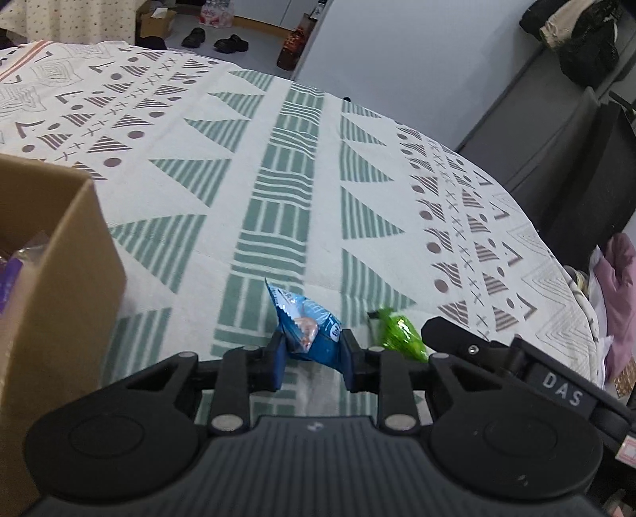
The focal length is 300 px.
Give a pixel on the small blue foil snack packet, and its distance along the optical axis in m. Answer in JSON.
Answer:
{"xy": [308, 326], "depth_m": 0.135}

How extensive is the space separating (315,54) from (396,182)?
44.23 inches

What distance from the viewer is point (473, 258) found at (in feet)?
1.038

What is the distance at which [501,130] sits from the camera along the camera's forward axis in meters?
1.064

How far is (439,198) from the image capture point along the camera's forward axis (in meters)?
0.355

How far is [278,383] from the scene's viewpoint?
99 millimetres

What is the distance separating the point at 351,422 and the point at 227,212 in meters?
0.197

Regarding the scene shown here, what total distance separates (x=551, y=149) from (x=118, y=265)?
2.331ft

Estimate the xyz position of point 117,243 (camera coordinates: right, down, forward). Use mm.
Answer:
(-134, -15, 170)

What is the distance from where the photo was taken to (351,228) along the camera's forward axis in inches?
10.36

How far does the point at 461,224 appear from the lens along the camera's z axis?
0.344 meters

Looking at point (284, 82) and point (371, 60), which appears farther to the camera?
point (371, 60)

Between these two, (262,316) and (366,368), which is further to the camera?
(262,316)

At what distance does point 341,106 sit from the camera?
0.401m

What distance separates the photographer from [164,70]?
318 mm

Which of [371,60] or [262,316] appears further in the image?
[371,60]

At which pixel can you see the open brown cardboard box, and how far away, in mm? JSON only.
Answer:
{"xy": [60, 246], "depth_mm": 69}

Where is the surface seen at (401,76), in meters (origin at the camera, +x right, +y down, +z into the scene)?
(0.401, -0.863, 1.112)

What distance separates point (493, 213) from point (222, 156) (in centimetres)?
38.9
